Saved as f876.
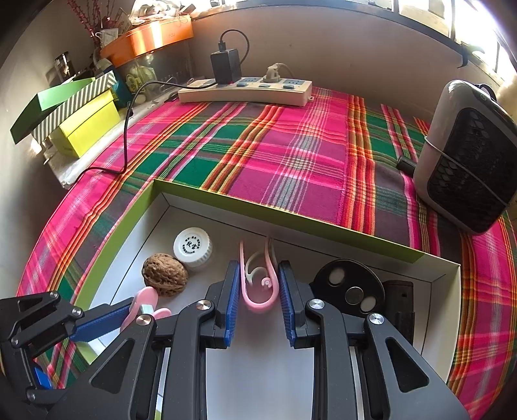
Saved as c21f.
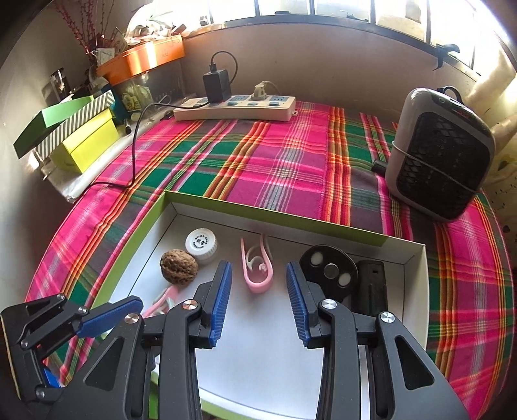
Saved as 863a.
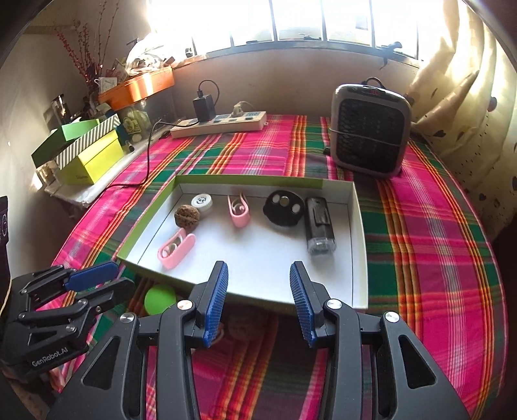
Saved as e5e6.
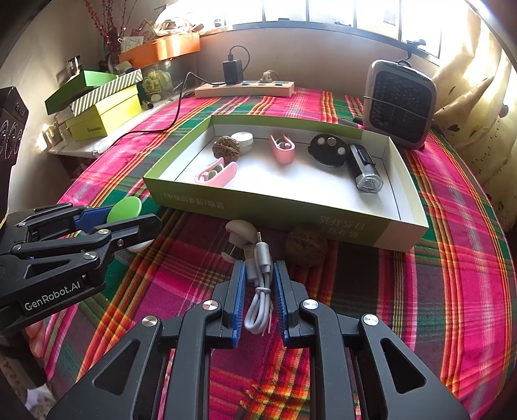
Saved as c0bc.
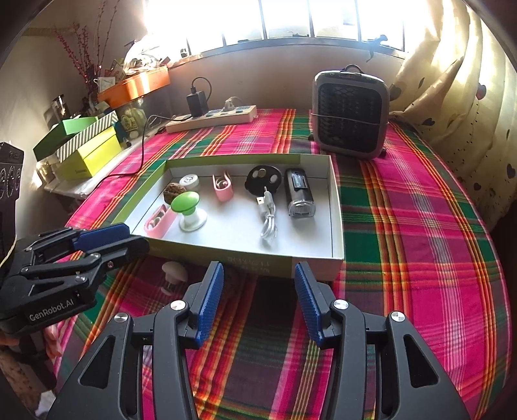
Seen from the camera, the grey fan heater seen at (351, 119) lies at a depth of 0.235 m.
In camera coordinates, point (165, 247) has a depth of 0.166 m.
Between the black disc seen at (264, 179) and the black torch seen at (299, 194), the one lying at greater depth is the black disc.
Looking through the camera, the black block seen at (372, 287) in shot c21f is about 0.117 m away.
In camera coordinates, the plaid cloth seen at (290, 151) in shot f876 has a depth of 0.201 m.
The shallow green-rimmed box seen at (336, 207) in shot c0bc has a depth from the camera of 0.171 m.
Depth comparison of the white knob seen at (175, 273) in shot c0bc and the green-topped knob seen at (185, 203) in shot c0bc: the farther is the green-topped knob.
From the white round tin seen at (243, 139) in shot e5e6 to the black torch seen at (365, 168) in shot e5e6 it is 0.138 m.
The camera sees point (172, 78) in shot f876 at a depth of 0.412 m.
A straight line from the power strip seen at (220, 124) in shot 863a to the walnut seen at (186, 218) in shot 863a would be 0.307 m long.
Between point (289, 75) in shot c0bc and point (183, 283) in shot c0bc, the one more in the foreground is point (183, 283) in shot c0bc.
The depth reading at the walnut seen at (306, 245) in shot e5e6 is 0.123 m.
